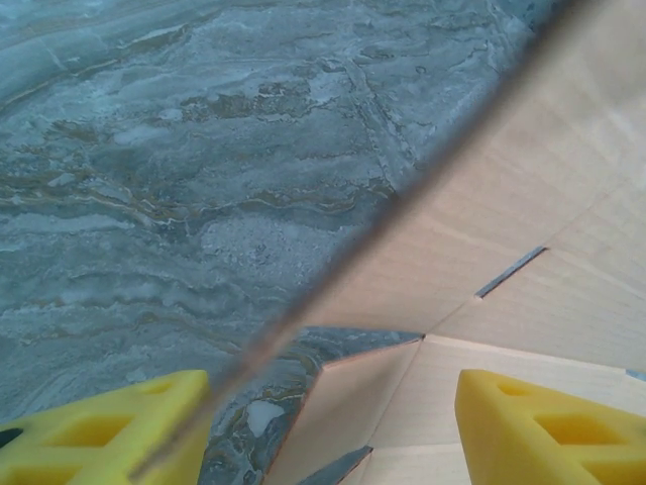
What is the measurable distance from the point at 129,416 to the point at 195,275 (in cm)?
19.9

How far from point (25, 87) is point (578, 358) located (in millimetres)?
382

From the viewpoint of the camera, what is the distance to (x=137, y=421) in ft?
0.220

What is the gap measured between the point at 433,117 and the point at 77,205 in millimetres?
323

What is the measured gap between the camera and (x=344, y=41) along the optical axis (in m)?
0.415

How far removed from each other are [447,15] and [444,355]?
0.513 m

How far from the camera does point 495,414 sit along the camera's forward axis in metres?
0.073

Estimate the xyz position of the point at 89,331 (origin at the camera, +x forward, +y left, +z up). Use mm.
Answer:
(230, 140, -52)

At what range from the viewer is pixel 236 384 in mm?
239

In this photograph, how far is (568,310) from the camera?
0.123 meters

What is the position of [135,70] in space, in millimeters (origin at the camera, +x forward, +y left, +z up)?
(324, 158, 142)

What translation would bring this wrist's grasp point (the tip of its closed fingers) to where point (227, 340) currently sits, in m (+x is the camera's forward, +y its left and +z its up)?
(0.157, 0.065, -0.026)

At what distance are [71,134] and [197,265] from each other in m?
0.135

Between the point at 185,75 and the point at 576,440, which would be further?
the point at 185,75

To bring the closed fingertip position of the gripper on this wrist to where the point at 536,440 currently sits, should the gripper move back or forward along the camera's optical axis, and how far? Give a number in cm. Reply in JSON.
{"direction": "back", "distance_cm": 3.2}

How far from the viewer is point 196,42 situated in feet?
1.167

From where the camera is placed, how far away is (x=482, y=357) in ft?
0.395

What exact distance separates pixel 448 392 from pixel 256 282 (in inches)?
6.87

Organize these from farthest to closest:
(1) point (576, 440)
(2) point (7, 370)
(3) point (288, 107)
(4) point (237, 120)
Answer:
1. (3) point (288, 107)
2. (4) point (237, 120)
3. (2) point (7, 370)
4. (1) point (576, 440)

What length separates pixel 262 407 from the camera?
0.237m

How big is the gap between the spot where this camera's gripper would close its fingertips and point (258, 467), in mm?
165

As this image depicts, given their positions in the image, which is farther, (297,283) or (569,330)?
(297,283)

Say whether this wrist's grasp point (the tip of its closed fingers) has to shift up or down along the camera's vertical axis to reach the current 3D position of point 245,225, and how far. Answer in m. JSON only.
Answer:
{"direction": "up", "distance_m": 0.048}

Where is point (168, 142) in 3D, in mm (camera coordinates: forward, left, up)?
(301, 122, 76)

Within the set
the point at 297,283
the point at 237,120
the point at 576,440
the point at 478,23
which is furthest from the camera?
the point at 478,23

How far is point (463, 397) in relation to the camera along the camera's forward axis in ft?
0.291

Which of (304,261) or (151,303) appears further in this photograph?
(304,261)
